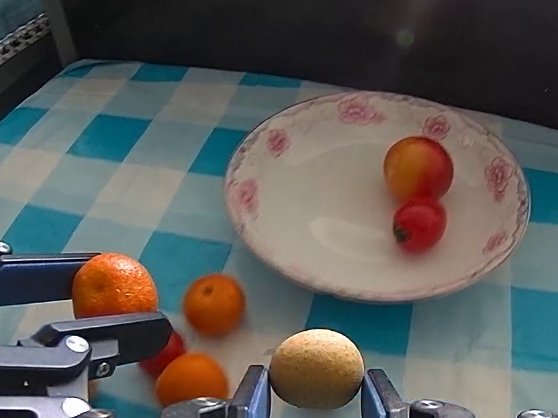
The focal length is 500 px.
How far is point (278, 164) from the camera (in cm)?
31.2
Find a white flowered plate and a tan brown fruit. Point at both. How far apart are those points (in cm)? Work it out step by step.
White flowered plate: at (308, 227), depth ≈ 28.8 cm
Tan brown fruit: at (316, 368), depth ≈ 13.2 cm
Offset in the image plane ≈ 4.9 cm
Depth offset = 28.8 - 13.2 = 15.6 cm
Straight-line distance = sqrt(offset in the image plane^2 + depth offset^2) = sqrt(4.9^2 + 15.6^2) = 16.4 cm
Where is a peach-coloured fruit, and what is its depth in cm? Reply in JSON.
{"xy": [417, 167], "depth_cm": 27.1}
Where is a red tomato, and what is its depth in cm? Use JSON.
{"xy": [419, 223], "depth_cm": 25.7}
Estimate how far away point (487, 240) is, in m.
0.265
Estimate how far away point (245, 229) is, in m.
0.254
